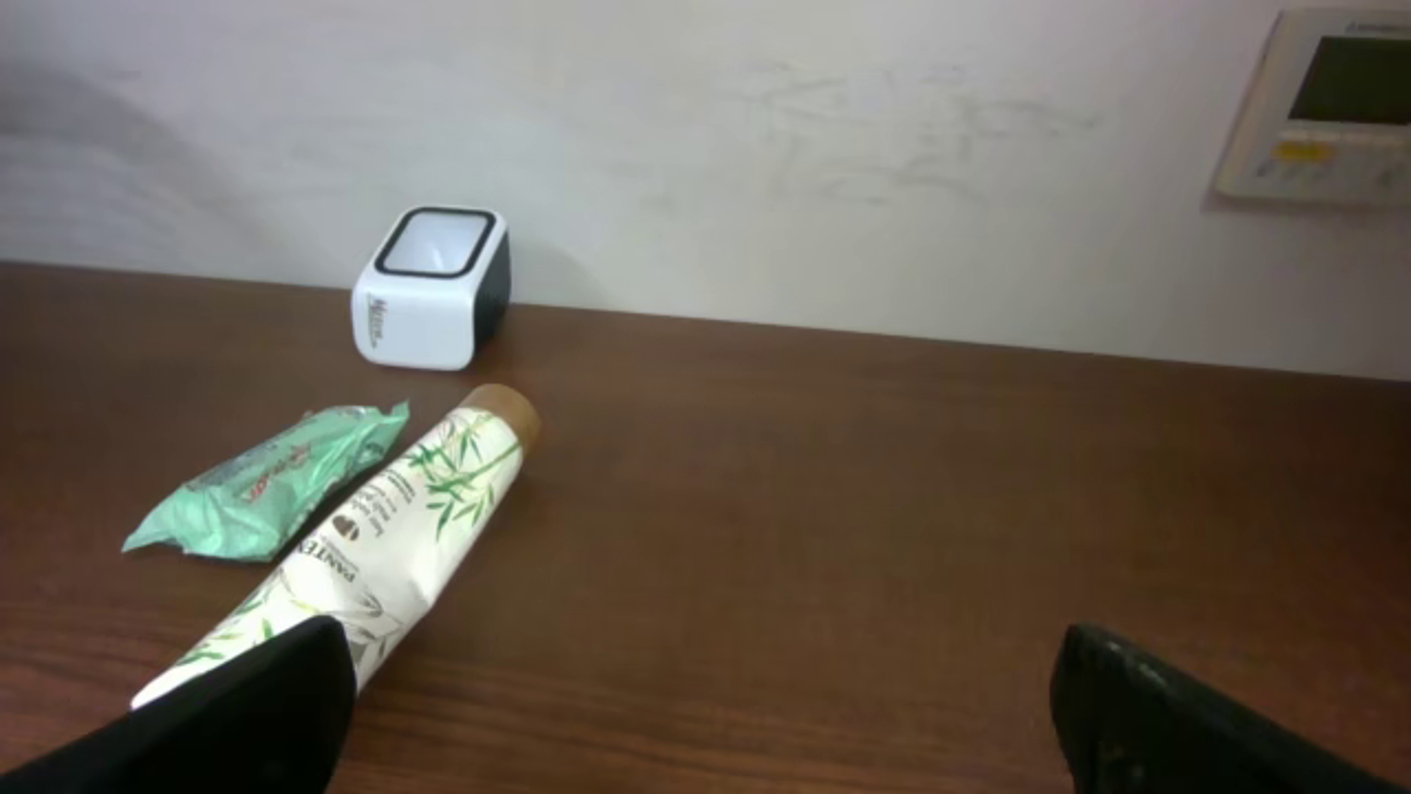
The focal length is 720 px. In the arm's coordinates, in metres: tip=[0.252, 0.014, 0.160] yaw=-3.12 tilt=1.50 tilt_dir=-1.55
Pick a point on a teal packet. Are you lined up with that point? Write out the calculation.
Teal packet: pixel (232, 514)
Spot straight below the gripper: below the picture
Gap right in the picture ≈ -0.209 m
Gap up in the picture ≈ 0.189 m
Picture right, in the arm's axes = (cos(yaw), sin(yaw)) = (cos(-3.12), sin(-3.12)) = (-1.000, -0.022)
Picture up, in the arm's axes = (-sin(yaw), cos(yaw)) = (0.022, -1.000)
Move = gap right · picture right + gap up · picture up = -0.209 · (-1.000, -0.022) + 0.189 · (0.022, -1.000) = (0.213, -0.184) m
Target = tip + move = (0.252, 0.014) + (0.213, -0.184) = (0.465, -0.170) m
Distance to move = √(0.213² + (-0.184)²) = 0.281 m
Lined up (within 0.02 m)? 0.281 ≥ 0.02, so no
